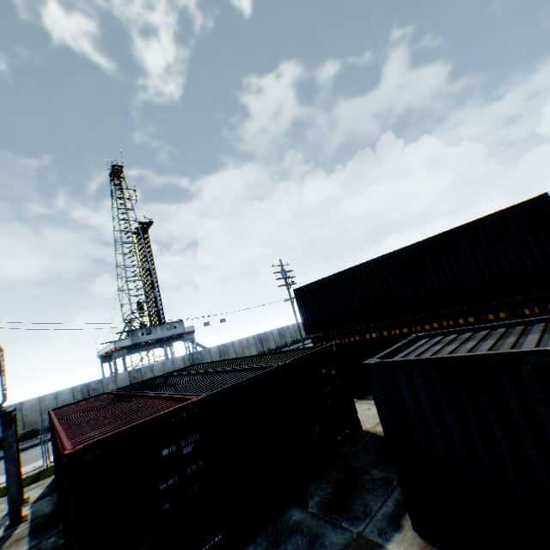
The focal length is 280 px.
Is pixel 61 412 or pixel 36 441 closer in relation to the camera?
pixel 61 412

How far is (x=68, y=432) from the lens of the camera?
7086 mm

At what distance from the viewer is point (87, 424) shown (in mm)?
7594

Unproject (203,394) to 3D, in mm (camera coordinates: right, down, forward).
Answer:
(-1738, 2903, 6660)

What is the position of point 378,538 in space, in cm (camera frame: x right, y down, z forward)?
(189, 480, 502)

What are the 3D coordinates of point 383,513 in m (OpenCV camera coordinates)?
(2.20, 4.82, 5.55)

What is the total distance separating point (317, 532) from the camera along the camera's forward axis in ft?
18.1

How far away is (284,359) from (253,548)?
507 cm

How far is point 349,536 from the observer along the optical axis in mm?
5223

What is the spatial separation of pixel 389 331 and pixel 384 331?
23cm

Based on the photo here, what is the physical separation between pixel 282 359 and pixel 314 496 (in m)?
4.10

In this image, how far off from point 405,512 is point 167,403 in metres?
5.97

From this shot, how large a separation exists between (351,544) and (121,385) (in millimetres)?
30644

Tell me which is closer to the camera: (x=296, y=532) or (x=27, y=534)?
(x=296, y=532)

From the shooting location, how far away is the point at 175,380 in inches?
498

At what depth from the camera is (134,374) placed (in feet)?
99.0

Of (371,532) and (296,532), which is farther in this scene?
(296,532)

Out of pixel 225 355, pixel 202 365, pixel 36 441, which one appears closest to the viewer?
pixel 202 365

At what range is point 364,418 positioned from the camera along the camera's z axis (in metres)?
10.2

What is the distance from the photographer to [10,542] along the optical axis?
8219 mm

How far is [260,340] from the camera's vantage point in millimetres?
41875

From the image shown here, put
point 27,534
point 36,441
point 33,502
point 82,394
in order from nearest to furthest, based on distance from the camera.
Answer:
point 27,534 < point 33,502 < point 36,441 < point 82,394

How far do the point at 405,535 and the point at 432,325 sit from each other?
24.1ft
